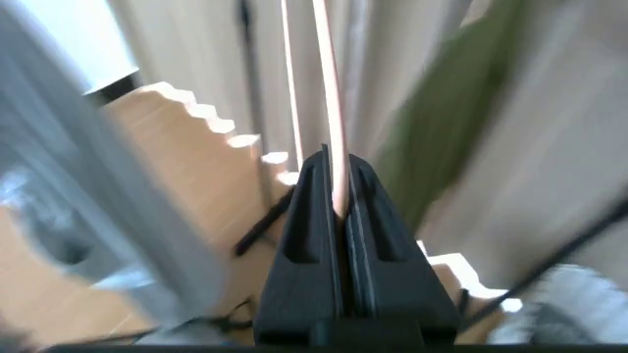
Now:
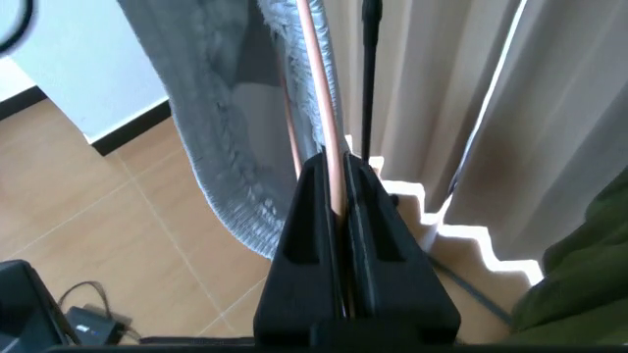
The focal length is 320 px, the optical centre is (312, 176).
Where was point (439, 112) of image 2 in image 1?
[323, 104]
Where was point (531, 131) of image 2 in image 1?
[390, 116]
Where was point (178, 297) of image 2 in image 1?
[86, 300]
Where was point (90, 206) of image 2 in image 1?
out of view
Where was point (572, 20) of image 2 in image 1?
[397, 28]
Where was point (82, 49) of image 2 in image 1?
out of view
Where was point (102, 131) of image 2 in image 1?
out of view
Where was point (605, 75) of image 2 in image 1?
[424, 69]
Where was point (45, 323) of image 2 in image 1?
out of view
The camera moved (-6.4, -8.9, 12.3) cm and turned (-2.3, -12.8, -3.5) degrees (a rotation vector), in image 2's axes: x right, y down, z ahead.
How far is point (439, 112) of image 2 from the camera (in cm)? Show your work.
In image 1: (323, 104)
Lens distortion: small
With the camera's turn undone = (323, 104) rotated by (2.3, 12.8, 3.5) degrees = (402, 91)
Disparity in x = 402 - 439 = -37 px
Pixels from centre = 402 - 312 = 90 px
Depth = (focal length · move right - pixels from centre · move ahead) / disparity = (320 · (-6.4) - 90 · 12.3) / (-37) = (-2048 - 1107) / (-37) = -3155 / (-37) = 85.3 cm
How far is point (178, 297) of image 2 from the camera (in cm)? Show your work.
In image 1: (86, 300)
Lens distortion: small
With the camera's turn undone = (86, 300) rotated by (2.3, 12.8, 3.5) degrees = (176, 262)
Disparity in y = 262 - 297 = -35 px
Pixels from centre = 262 - 176 = 86 px
Depth = (focal length · move down - pixels from centre · move ahead) / disparity = (320 · (-8.9) - 86 · 12.3) / (-35) = (-2848 - 1057.8) / (-35) = -3905.8 / (-35) = 111.6 cm
